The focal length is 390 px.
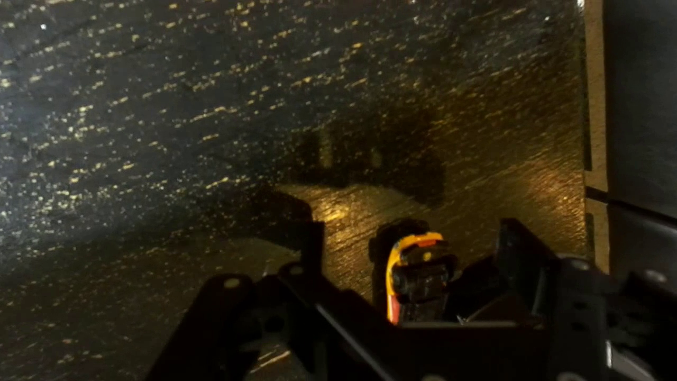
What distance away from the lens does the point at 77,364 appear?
152 millimetres

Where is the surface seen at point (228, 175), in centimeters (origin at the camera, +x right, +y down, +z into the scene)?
(-4.4, -0.7, 15.0)

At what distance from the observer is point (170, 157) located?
0.464 ft

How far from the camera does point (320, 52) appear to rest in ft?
0.489

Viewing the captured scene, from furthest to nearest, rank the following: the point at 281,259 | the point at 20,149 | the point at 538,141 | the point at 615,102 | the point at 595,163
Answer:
the point at 595,163 > the point at 615,102 > the point at 538,141 > the point at 281,259 > the point at 20,149

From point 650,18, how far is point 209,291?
1.934 feet

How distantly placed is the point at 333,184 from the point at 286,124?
33 mm

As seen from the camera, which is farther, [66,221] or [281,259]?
[281,259]

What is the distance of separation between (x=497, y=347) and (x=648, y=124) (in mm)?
584

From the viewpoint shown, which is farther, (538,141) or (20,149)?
(538,141)

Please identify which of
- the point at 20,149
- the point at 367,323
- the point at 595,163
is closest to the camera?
the point at 367,323

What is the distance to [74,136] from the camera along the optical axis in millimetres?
129

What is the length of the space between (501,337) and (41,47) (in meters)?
0.155

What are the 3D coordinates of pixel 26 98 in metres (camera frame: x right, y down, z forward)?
(-0.099, -0.030, 0.122)

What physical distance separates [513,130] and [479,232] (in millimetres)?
55

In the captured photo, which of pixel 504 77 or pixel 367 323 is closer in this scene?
pixel 367 323

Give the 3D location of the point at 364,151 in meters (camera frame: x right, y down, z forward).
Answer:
(0.010, -0.018, 0.168)

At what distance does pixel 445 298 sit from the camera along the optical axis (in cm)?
18.3

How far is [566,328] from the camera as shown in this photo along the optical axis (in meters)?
0.085

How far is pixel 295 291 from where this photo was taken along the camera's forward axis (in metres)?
0.109

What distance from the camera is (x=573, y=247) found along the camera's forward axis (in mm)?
235

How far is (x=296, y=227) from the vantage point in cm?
16.7

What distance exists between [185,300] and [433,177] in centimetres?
12.2
